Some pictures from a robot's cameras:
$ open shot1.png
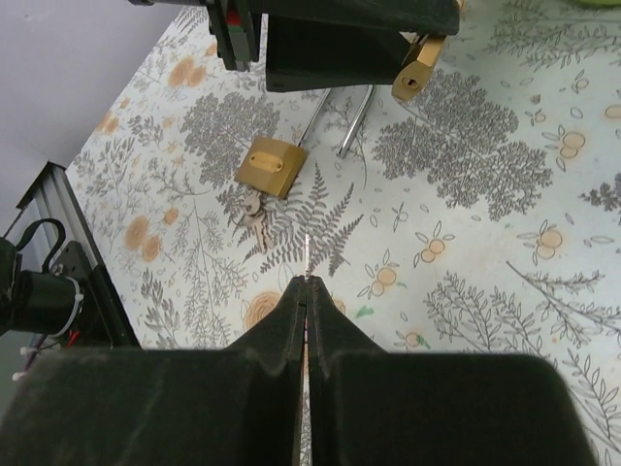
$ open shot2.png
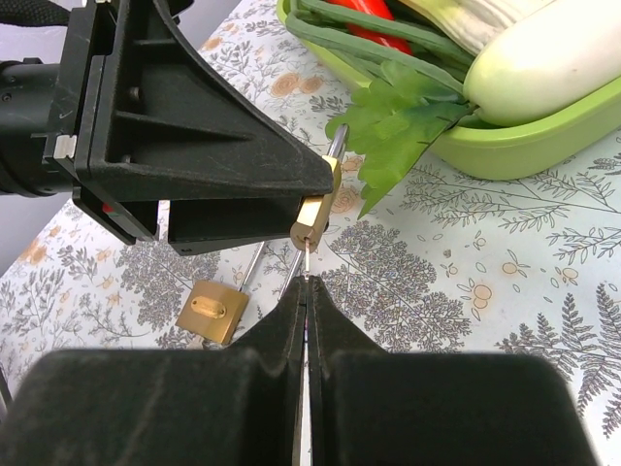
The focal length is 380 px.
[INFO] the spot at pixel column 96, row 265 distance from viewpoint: 0.449m
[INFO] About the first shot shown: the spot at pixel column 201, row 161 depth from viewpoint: 0.397m
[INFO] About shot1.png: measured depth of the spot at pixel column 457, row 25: 0.145m
